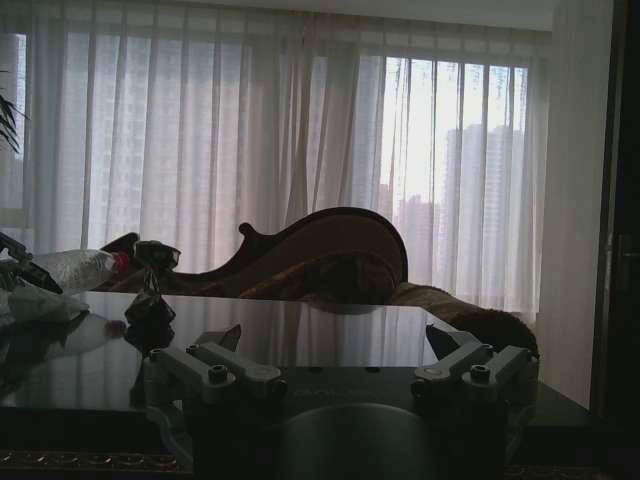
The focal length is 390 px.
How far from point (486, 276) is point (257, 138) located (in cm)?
175.3

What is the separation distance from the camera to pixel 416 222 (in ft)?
8.431

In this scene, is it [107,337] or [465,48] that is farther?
[465,48]

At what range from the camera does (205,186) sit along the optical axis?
2480 millimetres

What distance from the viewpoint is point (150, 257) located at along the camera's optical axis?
43.8 centimetres

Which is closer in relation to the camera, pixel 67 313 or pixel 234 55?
pixel 67 313

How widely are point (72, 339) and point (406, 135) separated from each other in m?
2.467

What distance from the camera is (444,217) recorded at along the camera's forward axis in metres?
2.560

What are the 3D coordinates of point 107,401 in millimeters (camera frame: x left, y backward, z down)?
(138, -258, 106)

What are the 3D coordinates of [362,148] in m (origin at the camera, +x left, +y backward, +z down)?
(-0.307, -2.564, -0.617)

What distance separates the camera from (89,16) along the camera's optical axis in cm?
241.9

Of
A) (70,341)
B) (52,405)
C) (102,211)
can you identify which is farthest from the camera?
(102,211)

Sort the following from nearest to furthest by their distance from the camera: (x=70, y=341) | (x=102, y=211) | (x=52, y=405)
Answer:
(x=52, y=405) < (x=70, y=341) < (x=102, y=211)

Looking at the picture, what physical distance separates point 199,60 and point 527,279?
2589 mm

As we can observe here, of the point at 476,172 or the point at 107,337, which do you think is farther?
the point at 476,172

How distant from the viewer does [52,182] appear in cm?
242.4

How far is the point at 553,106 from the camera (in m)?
2.046

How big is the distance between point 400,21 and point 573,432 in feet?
9.257

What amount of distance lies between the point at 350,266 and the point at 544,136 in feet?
6.246

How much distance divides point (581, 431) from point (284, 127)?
2.442 metres

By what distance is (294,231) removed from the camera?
1.911m

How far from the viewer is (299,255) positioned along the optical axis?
186.4cm

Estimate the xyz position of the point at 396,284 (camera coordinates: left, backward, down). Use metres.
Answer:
(-0.362, -1.755, 0.187)
